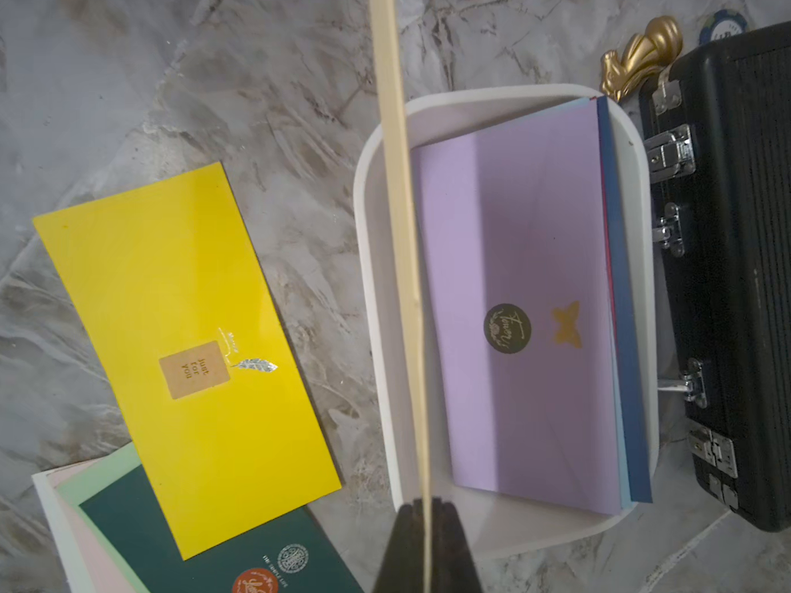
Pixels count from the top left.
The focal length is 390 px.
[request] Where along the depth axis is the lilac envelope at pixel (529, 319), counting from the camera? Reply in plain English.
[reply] It's about 0.226 metres away.
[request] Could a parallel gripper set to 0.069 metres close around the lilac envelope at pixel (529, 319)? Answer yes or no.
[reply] no
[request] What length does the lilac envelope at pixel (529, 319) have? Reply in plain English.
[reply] close to 0.212 metres
